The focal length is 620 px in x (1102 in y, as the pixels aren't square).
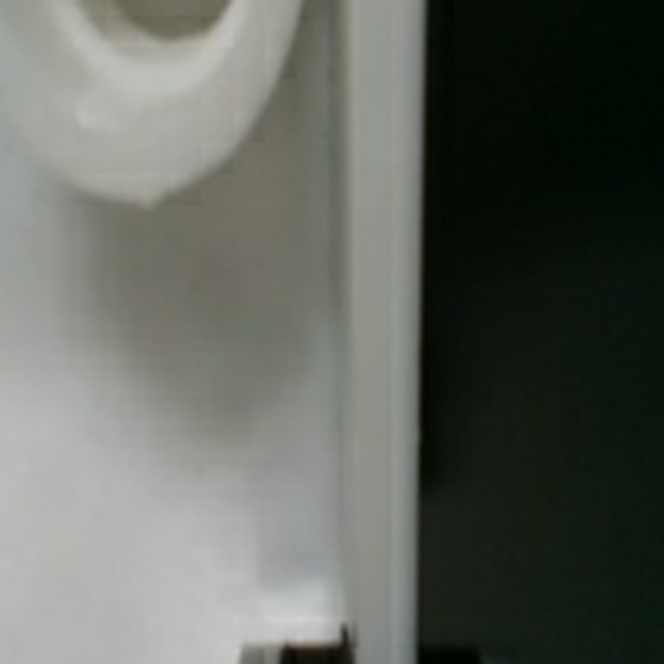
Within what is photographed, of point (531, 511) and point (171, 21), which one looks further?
point (531, 511)

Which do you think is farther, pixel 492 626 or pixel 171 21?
pixel 492 626

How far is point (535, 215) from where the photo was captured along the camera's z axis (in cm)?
9.4

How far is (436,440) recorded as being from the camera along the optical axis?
10.1 centimetres

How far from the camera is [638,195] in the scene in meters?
0.094

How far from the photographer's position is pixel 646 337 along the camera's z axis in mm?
99

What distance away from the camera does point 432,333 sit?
3.91 inches

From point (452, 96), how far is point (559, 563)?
0.162 feet

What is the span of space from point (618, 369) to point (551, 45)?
32 mm

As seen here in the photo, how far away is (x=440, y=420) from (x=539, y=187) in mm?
25

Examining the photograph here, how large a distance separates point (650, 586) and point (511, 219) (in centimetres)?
4.7

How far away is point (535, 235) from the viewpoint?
95 mm

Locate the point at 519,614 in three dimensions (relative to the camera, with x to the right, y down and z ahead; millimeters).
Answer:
(33, 28, 108)

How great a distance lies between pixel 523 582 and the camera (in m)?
0.107

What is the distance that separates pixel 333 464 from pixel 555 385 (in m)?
0.038

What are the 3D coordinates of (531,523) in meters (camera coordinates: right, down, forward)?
(0.034, 0.018, 0.105)

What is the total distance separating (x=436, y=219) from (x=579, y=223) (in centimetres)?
2.1

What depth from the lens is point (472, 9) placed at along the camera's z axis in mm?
88

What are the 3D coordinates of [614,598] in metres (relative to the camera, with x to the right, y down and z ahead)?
(0.049, 0.026, 0.109)

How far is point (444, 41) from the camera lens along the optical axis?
0.090 metres
